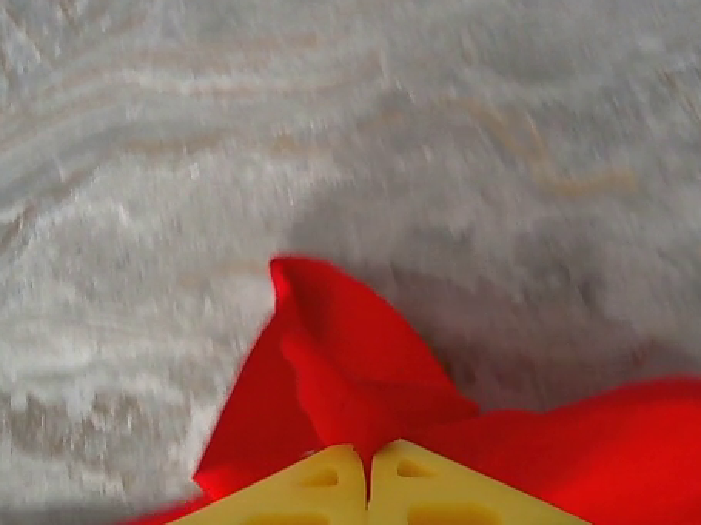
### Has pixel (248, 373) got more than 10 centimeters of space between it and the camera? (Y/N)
Y

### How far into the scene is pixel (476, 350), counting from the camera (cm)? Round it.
21 centimeters

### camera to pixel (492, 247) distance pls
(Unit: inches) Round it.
8 inches

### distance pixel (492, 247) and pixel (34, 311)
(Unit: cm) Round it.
21 centimeters

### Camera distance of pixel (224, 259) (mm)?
244 millimeters

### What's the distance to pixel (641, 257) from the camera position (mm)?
195 millimeters

